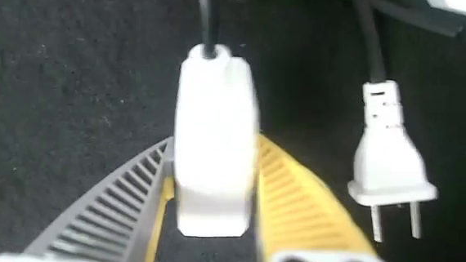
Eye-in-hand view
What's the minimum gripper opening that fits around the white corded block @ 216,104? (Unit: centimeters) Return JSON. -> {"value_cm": 2.2}
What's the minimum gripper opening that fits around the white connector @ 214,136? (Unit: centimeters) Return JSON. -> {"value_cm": 2.2}
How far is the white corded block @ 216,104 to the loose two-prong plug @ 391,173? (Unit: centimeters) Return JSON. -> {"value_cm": 6.3}
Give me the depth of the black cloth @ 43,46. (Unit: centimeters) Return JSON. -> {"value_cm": 14.3}
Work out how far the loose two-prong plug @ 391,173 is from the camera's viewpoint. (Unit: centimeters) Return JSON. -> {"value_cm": 11.7}
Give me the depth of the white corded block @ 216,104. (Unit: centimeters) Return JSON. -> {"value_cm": 9.9}
